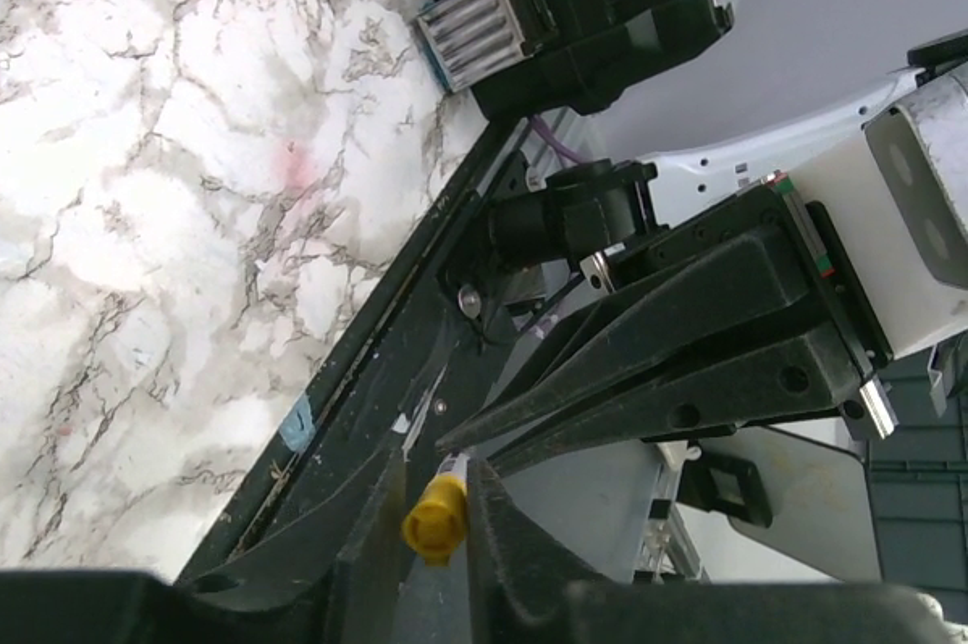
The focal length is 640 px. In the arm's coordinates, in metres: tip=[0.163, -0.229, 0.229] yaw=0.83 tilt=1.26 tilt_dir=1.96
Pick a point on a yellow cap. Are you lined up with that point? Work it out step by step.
Yellow cap: pixel (435, 526)
Going straight down, the gripper lands at: (54, 484)
Offset right in the image ≈ -0.014 m (as if seen from straight overhead; perspective puts the point's pixel right of the landing spot)
Offset up in the image ≈ -0.011 m
Image right, in the arm's axes = (cos(yaw), sin(yaw)) = (cos(0.83), sin(0.83)) = (0.675, 0.738)
Image up, in the arm's axes = (-sin(yaw), cos(yaw)) = (-0.738, 0.675)
Move = offset right * image right + offset up * image up = -0.014 * (0.675, 0.738) + (-0.011) * (-0.738, 0.675) = (-0.001, -0.018) m
New position = tip + move = (0.163, -0.229) + (-0.001, -0.018) = (0.162, -0.247) m
Length of the move = sqrt((-0.001)^2 + (-0.018)^2) = 0.018 m
Lined up (within 0.02 m)? 0.018 < 0.02, so yes
